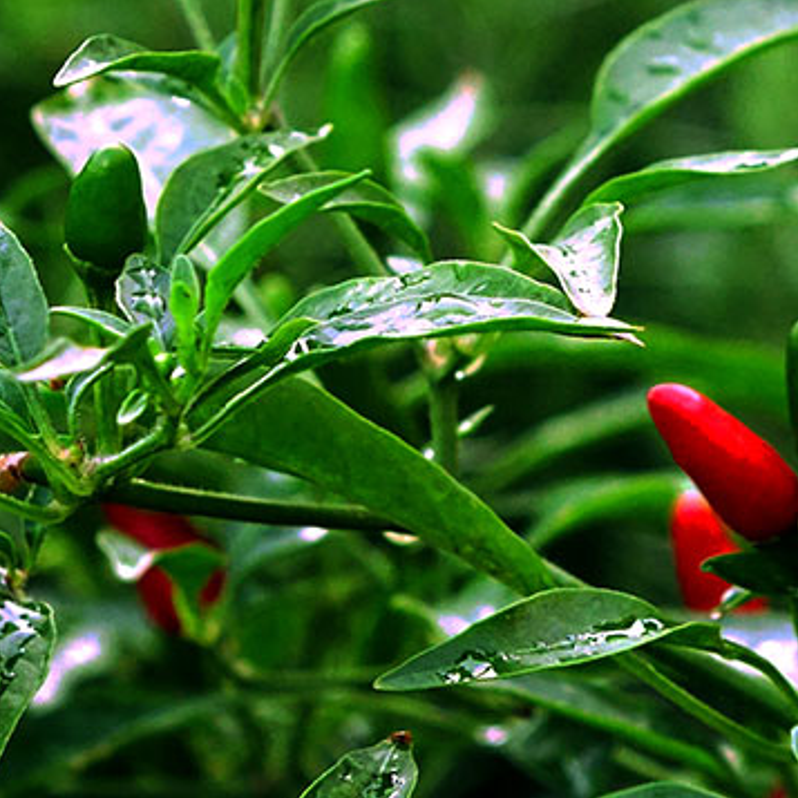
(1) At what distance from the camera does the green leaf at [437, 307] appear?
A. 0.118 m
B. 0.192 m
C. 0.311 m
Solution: C
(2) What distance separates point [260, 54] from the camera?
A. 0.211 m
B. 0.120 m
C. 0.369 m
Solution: C
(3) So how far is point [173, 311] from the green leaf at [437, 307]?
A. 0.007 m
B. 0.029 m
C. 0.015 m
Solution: B
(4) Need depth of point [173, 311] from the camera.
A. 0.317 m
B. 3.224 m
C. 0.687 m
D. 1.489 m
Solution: A
